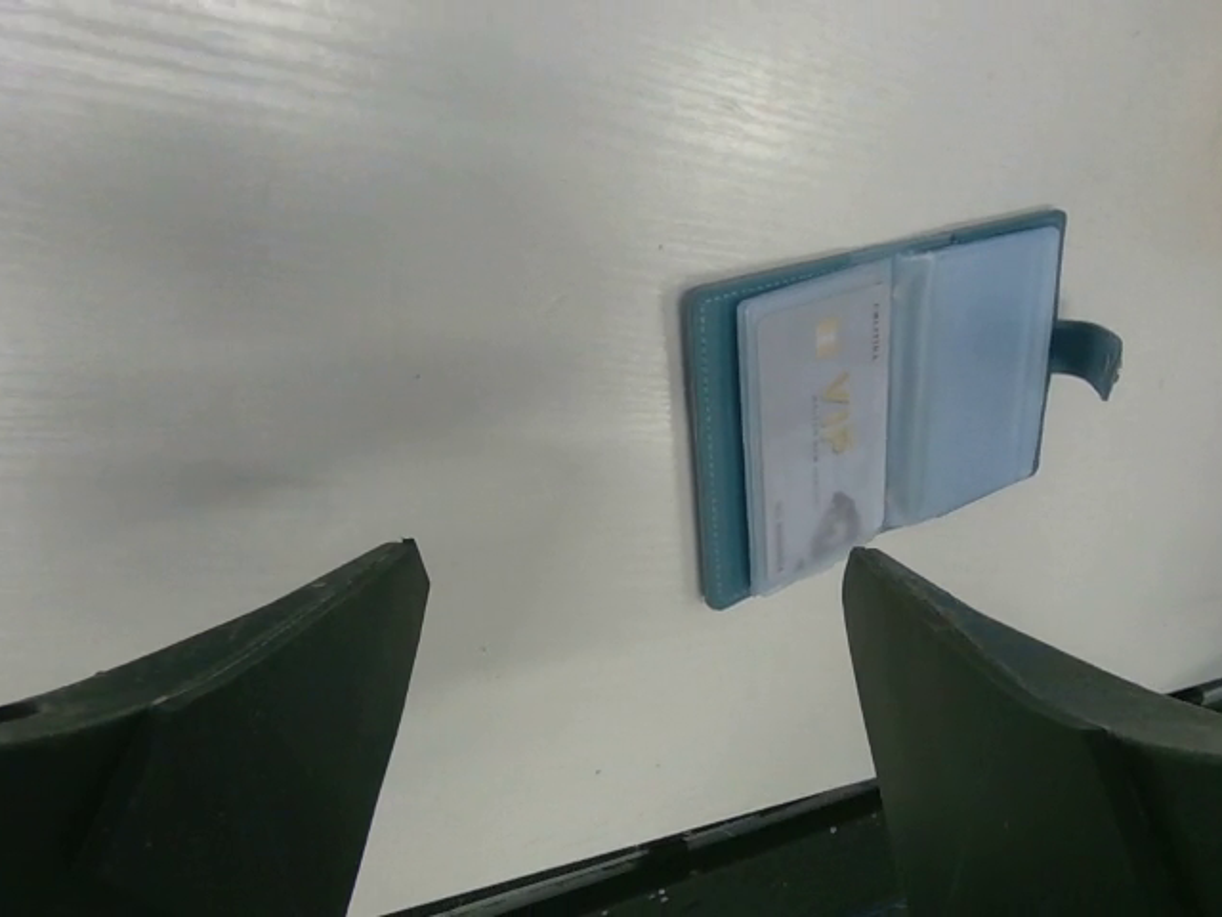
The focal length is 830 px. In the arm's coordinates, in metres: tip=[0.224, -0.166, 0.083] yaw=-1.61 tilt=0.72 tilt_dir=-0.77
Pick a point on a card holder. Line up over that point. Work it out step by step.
Card holder: pixel (980, 342)
Spot straight below the gripper: (490, 433)
Offset right in the picture: about 0.172 m
Offset up in the picture: about 0.007 m
Picture right, in the arm's axes = (cos(yaw), sin(yaw)) = (cos(-1.61), sin(-1.61)) = (-0.039, -0.999)
Picture up, in the arm's axes = (-sin(yaw), cos(yaw)) = (0.999, -0.039)
Move = offset right * picture right + offset up * picture up = 0.172 * (-0.039, -0.999) + 0.007 * (0.999, -0.039) = (0.000, -0.172) m
Goal = tip + move = (0.224, -0.166) + (0.000, -0.172) = (0.224, -0.338) m
Distance to move = sqrt(0.000^2 + (-0.172)^2) = 0.172 m
Lined up before the move (within 0.02 m)? 0.172 >= 0.02, so no
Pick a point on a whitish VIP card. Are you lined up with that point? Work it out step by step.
Whitish VIP card: pixel (816, 323)
Spot straight below the gripper: (490, 433)
Offset right in the picture: about 0.098 m
Offset up in the picture: about 0.021 m
Picture right, in the arm's axes = (cos(yaw), sin(yaw)) = (cos(-1.61), sin(-1.61)) = (-0.039, -0.999)
Picture up, in the arm's axes = (-sin(yaw), cos(yaw)) = (0.999, -0.039)
Move = offset right * picture right + offset up * picture up = 0.098 * (-0.039, -0.999) + 0.021 * (0.999, -0.039) = (0.017, -0.099) m
Goal = tip + move = (0.224, -0.166) + (0.017, -0.099) = (0.241, -0.265) m
Distance to move = sqrt(0.017^2 + (-0.099)^2) = 0.100 m
Lined up (within 0.02 m)? 0.100 >= 0.02, so no
